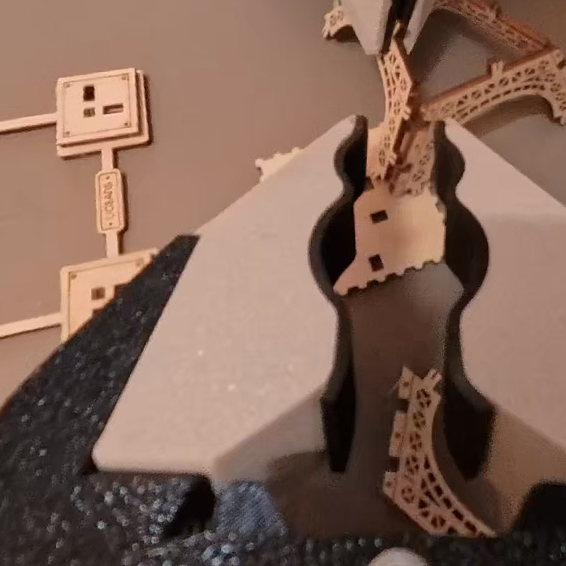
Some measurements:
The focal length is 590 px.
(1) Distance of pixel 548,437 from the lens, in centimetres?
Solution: 6.5cm from the camera.
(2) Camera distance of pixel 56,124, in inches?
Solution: Close to 7.4in.
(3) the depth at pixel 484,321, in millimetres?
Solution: About 78mm.
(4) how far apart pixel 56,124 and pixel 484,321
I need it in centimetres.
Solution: Roughly 15.3cm in a straight line.
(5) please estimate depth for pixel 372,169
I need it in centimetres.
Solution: The camera is 16.2cm from pixel 372,169.
